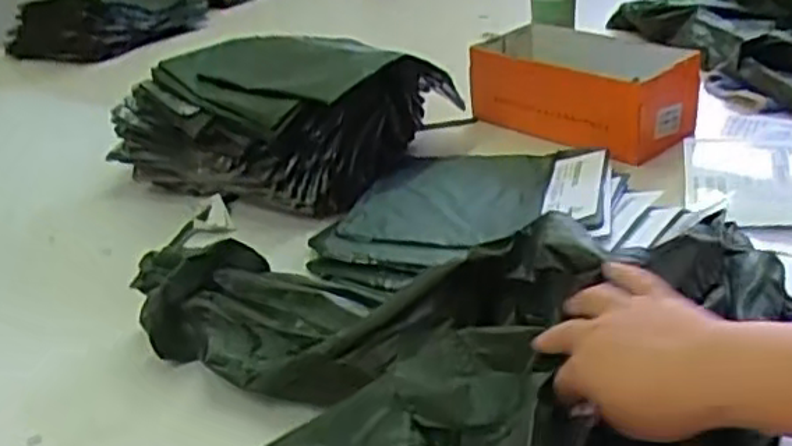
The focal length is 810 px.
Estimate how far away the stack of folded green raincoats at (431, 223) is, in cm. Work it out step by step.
Edges: (309, 270), (553, 155)
Actual size: about 32.1 cm
Apparent size = sqrt((553 - 309)^2 + (270 - 155)^2) = 270 px
Distance from the camera = focal length * actual size / apparent size = 810 * 32.1 / 270 = 96.3 cm
